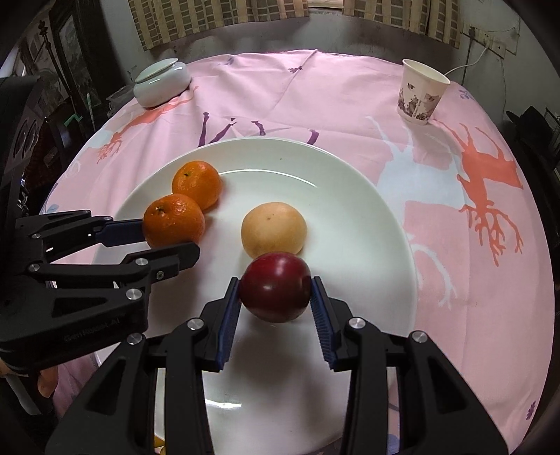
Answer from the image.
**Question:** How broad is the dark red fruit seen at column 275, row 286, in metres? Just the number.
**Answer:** 0.037

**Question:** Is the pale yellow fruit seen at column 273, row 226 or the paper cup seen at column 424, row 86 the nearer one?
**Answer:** pale yellow fruit

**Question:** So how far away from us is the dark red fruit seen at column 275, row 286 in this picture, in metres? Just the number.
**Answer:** 0.102

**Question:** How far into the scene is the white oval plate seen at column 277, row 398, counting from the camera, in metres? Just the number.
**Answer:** 0.108

